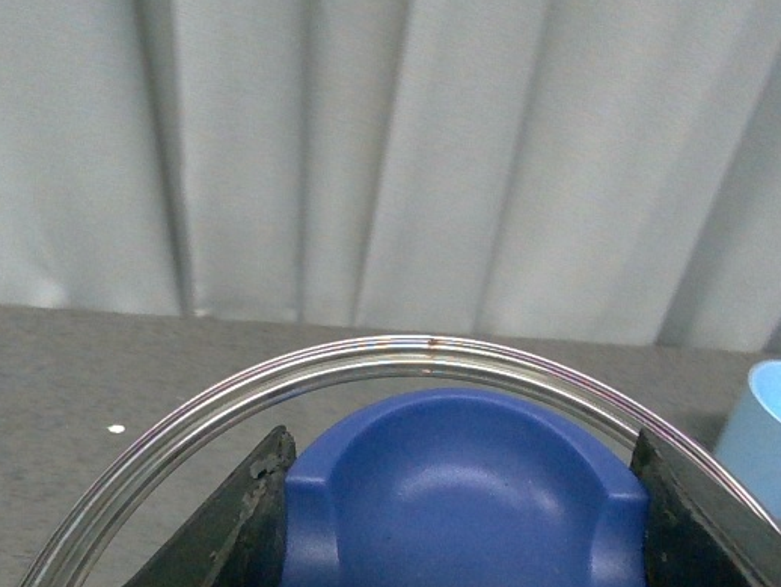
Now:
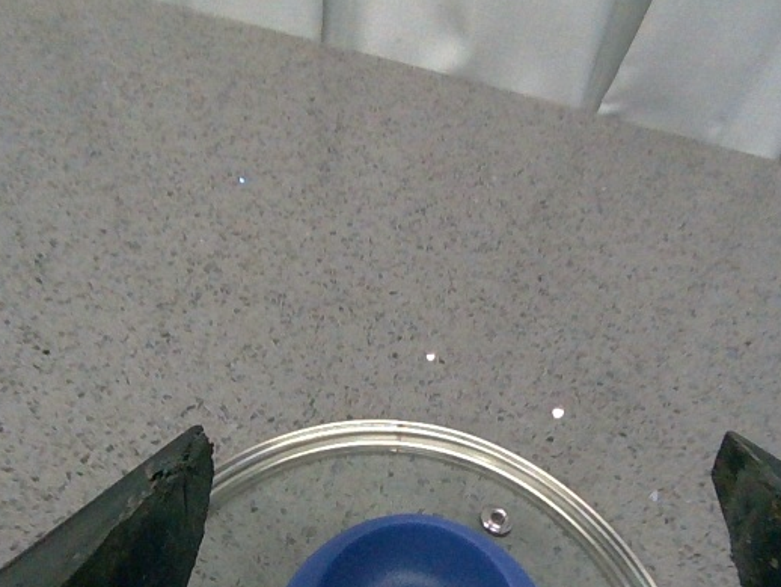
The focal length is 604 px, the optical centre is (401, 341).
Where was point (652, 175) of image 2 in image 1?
[228, 371]
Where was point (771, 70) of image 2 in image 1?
[311, 267]
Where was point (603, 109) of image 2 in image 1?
[199, 313]
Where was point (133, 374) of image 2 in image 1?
out of view
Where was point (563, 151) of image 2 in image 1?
[149, 367]
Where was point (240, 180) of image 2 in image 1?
out of view
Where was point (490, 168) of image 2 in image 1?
[71, 403]
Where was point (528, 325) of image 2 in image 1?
hidden
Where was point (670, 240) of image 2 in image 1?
[227, 436]
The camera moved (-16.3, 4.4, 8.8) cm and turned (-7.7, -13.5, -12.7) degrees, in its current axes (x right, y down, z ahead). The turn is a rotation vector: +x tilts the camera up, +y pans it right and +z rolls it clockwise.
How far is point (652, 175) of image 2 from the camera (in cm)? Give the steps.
Same point in image 1: (228, 371)
Lens distortion: small
With the camera's turn undone = (228, 371) rotated by (7.7, 13.5, 12.7) degrees = (380, 268)
Parallax in x = 380 − 652 = -272 px
Pixels from centre = 380 − 401 = -21 px
Depth = (focal length × move right − pixels from centre × move ahead) / parallax = (604 × (-16.3) − (-21) × 8.8) / (-272) = (-9845.2 − (-184.8)) / (-272) = -9660.4 / (-272) = 35.5 cm
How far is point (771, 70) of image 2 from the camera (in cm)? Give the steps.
Same point in image 1: (311, 267)
Lens distortion: small
With the camera's turn undone = (311, 267) rotated by (7.7, 13.5, 12.7) degrees = (481, 181)
Parallax in x = 481 − 771 = -290 px
Pixels from centre = 481 − 401 = 80 px
Depth = (focal length × move right − pixels from centre × move ahead) / parallax = (604 × (-16.3) − 80 × 8.8) / (-290) = (-9845.2 − 704) / (-290) = -10549.2 / (-290) = 36.4 cm
